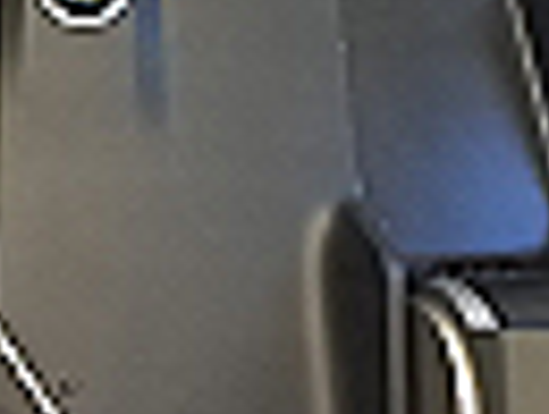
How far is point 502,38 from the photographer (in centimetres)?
62.5

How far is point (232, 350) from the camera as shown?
1.472 feet

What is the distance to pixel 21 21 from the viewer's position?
447 millimetres

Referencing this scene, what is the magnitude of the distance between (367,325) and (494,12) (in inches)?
12.62

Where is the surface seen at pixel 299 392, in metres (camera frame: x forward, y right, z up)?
(0.452, 0.015, -0.107)

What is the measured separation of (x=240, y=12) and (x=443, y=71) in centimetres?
18.4

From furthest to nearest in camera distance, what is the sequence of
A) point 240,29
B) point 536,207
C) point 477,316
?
point 536,207 → point 240,29 → point 477,316

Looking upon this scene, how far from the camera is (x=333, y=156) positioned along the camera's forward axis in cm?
49.0

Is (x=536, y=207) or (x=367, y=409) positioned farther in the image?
(x=536, y=207)

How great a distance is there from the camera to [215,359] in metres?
0.446

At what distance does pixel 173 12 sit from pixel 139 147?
0.091 metres

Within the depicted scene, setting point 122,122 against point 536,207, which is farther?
point 536,207

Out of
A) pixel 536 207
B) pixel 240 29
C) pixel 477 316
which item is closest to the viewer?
pixel 477 316

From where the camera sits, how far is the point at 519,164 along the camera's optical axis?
593 millimetres

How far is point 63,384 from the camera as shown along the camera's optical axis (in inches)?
16.76

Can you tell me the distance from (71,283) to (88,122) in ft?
0.310

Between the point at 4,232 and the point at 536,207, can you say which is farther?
the point at 536,207

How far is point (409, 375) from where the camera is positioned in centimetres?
43.8

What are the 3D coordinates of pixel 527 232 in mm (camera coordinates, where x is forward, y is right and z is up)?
(578, 191, -19)

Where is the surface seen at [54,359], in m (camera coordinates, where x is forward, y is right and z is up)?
(0.427, -0.120, -0.083)

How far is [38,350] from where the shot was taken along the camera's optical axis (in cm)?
42.6

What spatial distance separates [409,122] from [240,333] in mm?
213

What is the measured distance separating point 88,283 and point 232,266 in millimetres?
83
